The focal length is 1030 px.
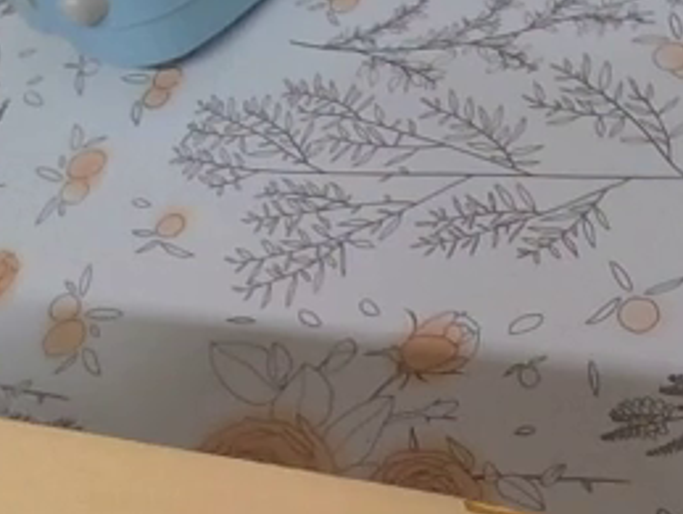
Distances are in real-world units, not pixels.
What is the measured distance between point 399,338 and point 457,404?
0.079 feet

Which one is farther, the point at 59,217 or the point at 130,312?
the point at 59,217

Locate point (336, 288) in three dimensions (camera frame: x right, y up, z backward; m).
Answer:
(-0.001, -0.008, -0.263)

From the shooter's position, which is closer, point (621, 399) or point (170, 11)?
point (621, 399)

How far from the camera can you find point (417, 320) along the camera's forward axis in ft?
0.819

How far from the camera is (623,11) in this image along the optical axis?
11.19 inches

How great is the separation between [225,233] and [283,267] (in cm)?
2.3

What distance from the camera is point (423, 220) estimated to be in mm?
266

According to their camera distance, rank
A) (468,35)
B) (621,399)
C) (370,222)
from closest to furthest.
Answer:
1. (621,399)
2. (370,222)
3. (468,35)

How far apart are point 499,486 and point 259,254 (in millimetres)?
96

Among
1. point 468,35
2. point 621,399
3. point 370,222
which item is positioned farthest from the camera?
point 468,35

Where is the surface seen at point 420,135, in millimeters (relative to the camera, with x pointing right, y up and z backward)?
(22, 32, -283)

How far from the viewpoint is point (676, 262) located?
0.773 feet

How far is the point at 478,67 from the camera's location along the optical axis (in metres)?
0.290

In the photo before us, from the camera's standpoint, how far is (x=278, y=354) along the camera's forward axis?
257 mm

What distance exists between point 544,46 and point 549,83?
0.044 ft

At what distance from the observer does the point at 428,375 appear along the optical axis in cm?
24.0

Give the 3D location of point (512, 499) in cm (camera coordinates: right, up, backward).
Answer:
(3.7, -5.2, -21.5)

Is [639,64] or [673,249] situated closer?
[673,249]

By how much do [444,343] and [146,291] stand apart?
3.45 inches

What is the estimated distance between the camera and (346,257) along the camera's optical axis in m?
0.268

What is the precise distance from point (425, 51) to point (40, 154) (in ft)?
0.404

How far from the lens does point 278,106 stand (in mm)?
307
